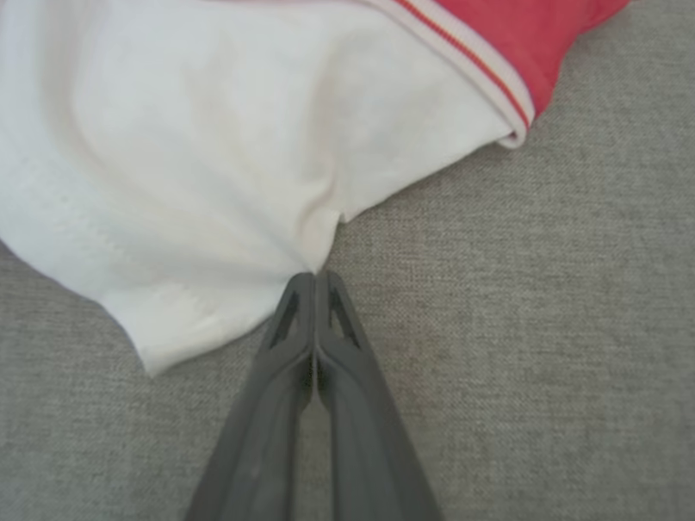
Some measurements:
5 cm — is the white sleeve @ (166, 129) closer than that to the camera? no
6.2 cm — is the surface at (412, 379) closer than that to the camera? no
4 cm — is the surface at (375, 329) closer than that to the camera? no
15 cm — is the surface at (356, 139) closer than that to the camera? yes
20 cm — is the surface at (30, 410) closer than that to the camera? yes
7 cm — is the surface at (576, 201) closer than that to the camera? no
